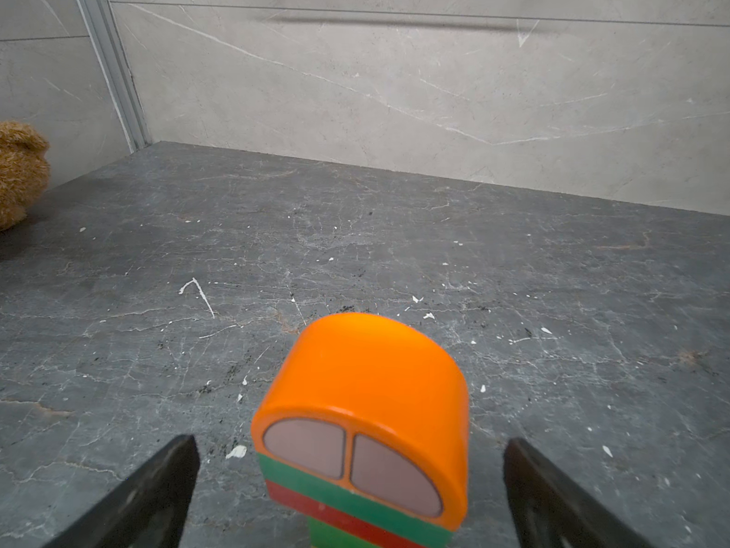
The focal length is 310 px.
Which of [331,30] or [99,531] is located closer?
[99,531]

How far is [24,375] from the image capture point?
23.9cm

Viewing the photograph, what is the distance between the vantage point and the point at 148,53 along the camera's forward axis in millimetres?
607

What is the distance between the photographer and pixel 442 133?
1.866 ft

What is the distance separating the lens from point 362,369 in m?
0.08

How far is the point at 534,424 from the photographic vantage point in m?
0.24

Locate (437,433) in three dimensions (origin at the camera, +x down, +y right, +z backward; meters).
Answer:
(0.036, 0.018, -0.077)

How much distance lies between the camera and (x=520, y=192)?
550 millimetres

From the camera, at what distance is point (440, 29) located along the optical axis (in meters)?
0.49

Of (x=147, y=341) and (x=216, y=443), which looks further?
(x=147, y=341)

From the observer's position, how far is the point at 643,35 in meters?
0.45

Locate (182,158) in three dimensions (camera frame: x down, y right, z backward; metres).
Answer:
(-0.209, -0.355, -0.594)

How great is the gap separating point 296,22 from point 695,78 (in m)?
0.61

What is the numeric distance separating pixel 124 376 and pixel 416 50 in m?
0.57

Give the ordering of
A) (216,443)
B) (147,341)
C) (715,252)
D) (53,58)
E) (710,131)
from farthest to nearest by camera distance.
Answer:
(53,58)
(710,131)
(715,252)
(147,341)
(216,443)

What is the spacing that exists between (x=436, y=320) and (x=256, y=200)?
1.072ft

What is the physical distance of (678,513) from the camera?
202 mm

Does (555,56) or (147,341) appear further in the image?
(555,56)

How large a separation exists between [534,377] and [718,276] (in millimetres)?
325

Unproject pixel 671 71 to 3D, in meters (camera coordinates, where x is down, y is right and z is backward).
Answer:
(-0.271, 0.440, -0.465)

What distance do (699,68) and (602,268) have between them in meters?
0.33

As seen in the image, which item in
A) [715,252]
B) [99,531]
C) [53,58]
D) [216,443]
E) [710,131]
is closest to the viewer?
[99,531]

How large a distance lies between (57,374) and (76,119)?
0.57 meters
